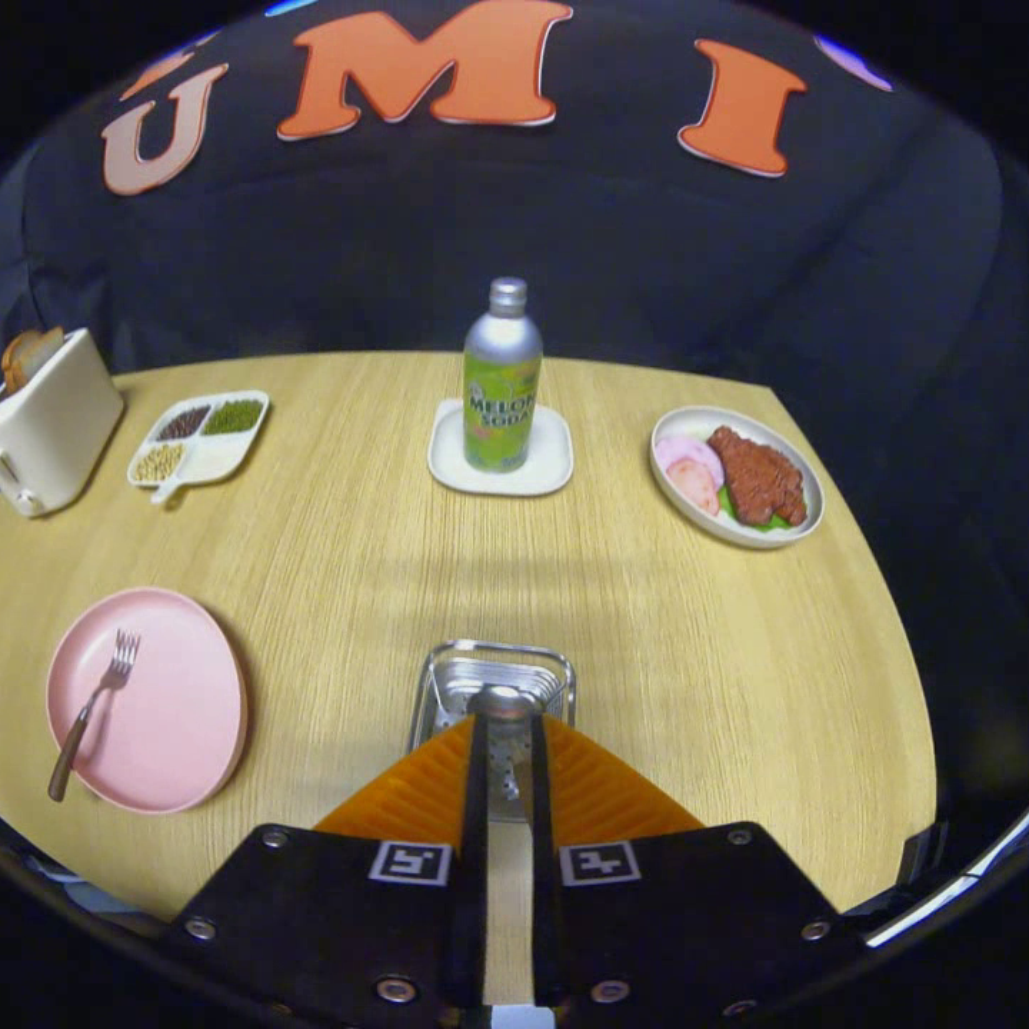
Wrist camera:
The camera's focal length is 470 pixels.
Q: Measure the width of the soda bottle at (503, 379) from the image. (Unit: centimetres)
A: 5.8 cm
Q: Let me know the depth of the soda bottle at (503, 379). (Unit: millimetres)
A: 334 mm
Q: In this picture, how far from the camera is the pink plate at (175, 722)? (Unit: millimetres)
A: 248 mm
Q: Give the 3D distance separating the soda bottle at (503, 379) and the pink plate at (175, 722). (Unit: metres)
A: 0.386 m
